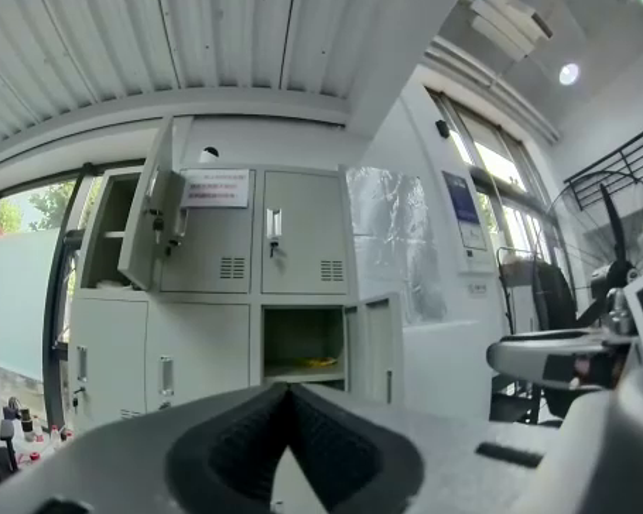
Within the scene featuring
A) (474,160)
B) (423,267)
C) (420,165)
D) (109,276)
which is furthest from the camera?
(474,160)

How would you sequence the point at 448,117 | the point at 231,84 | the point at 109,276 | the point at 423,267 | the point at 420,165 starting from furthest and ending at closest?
the point at 448,117, the point at 420,165, the point at 231,84, the point at 423,267, the point at 109,276

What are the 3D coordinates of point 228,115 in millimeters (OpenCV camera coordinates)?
(-636, -1047, 1313)

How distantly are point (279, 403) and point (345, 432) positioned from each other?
0.04 metres

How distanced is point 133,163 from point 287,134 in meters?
1.29

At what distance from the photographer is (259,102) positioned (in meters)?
1.25

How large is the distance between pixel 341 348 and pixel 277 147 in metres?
1.25

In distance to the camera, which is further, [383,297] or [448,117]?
[448,117]

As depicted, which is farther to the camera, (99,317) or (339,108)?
(339,108)

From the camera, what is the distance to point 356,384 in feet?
1.66

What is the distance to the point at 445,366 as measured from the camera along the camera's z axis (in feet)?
1.98

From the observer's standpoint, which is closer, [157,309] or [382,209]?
[157,309]

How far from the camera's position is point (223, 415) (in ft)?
0.20

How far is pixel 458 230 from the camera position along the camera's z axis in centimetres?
150.2

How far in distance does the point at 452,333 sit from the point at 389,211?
523 millimetres

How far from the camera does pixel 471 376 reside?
2.047ft

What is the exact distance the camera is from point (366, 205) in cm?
85.1

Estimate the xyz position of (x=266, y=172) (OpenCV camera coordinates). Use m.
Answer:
(-0.181, -0.289, 0.689)

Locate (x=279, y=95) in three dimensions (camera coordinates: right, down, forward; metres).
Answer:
(-0.265, -1.161, 1.321)

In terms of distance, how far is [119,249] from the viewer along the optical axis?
1.945 feet

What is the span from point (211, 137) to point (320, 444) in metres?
1.61

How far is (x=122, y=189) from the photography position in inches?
23.69

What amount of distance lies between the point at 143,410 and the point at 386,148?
2.01 m
